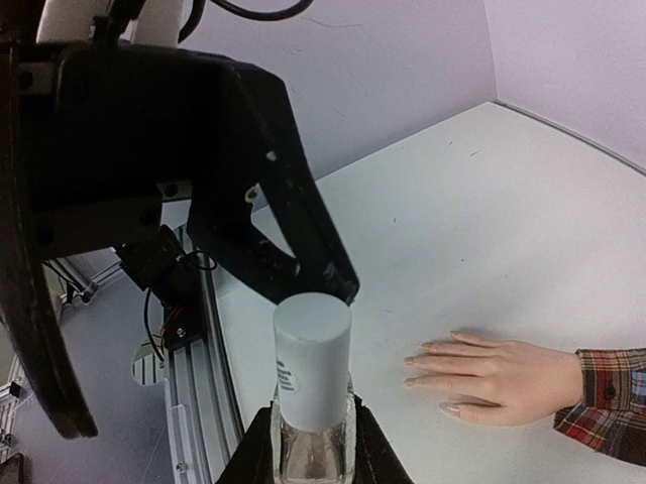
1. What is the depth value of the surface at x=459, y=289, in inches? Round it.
It's roughly 15 in from the lens.
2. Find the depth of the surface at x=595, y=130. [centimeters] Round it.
50 cm.
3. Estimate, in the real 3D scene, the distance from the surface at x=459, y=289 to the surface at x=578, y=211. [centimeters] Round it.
Around 23 cm.
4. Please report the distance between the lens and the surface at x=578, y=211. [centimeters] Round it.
About 40 cm.
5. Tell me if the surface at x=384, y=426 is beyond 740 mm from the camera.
Nope
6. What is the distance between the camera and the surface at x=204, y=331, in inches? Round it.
18 in.
